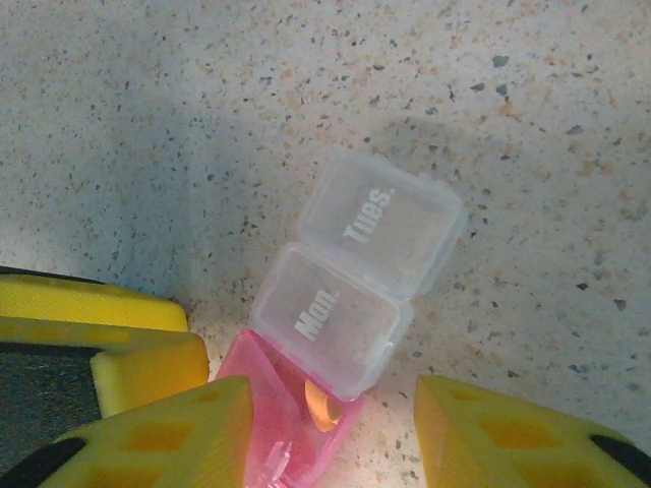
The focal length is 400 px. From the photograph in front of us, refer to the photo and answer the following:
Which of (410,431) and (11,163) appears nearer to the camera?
(410,431)

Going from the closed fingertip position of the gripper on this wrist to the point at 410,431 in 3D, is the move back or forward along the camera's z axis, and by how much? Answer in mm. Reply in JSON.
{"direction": "forward", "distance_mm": 19}

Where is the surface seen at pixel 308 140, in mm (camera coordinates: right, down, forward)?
(-6, -38, 140)

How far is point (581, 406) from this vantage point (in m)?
0.094

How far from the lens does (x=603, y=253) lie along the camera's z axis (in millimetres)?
96

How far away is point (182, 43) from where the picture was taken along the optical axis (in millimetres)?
179

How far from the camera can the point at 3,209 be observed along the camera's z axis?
234 millimetres

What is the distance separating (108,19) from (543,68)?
0.705ft

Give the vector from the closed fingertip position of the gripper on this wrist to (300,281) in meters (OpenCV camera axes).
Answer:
(-0.009, -0.026, 0.015)

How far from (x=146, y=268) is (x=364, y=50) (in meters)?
0.123

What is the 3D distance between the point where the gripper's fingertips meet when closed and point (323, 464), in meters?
0.037

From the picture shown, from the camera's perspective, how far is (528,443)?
6.9cm

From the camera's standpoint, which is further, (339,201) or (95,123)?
(95,123)

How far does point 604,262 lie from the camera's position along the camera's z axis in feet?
0.315

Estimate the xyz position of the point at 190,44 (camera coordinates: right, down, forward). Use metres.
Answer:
(-0.061, -0.091, 0.176)

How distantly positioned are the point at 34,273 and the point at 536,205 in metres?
0.169

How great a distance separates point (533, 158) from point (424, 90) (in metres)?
0.039

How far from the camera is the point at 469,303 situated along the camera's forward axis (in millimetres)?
109

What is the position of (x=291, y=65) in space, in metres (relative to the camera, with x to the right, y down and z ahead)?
(-0.013, -0.068, 0.148)

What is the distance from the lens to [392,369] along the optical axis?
0.382 ft

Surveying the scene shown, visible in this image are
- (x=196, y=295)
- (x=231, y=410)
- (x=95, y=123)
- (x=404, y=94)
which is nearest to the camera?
(x=231, y=410)

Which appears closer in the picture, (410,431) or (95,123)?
(410,431)

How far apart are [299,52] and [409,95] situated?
0.049 metres

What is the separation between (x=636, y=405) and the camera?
90mm

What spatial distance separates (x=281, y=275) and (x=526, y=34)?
9.7 cm

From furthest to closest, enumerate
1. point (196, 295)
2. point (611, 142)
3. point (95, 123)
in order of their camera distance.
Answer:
point (95, 123) > point (196, 295) > point (611, 142)

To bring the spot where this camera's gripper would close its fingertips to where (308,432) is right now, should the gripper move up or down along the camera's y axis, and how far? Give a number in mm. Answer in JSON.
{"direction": "down", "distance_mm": 18}
